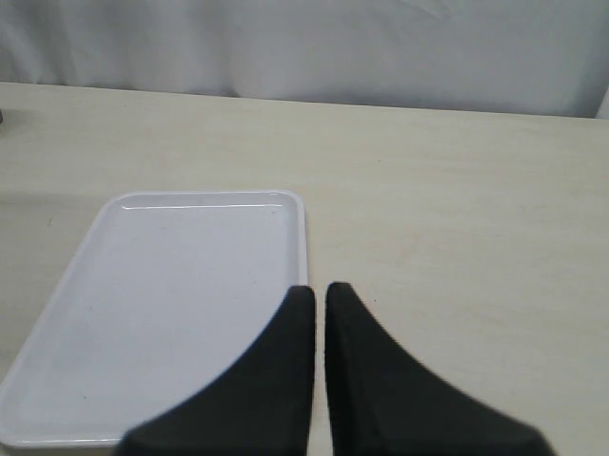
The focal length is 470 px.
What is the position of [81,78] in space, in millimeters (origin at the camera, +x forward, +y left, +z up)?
(777, 364, 215)

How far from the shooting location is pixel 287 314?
0.316ft

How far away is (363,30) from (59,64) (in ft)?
1.61

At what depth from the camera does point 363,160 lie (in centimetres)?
56.9

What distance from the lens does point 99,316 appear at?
0.37 m

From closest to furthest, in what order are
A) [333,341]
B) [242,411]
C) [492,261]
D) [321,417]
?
[242,411], [333,341], [321,417], [492,261]

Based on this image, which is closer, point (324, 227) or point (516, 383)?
point (516, 383)

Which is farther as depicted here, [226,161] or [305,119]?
[305,119]

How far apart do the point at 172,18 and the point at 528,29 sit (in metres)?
0.50

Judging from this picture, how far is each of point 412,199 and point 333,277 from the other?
0.15 m

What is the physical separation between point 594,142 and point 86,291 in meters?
0.61

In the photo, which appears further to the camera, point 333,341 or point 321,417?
point 321,417

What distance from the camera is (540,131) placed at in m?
0.63

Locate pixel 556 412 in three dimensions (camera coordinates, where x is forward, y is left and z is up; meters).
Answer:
(0.299, -0.160, -0.129)

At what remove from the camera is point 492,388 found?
0.31 metres

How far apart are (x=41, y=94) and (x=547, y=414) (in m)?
0.79

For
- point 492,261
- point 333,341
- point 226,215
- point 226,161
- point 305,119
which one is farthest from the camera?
point 305,119

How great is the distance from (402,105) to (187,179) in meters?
0.36

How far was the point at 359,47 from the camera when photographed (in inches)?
26.96

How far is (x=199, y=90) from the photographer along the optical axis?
0.76 metres

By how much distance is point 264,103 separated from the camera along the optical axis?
72.2 centimetres

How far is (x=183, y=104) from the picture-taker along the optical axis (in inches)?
28.37

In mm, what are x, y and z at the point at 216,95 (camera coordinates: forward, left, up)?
(757, 140, 183)
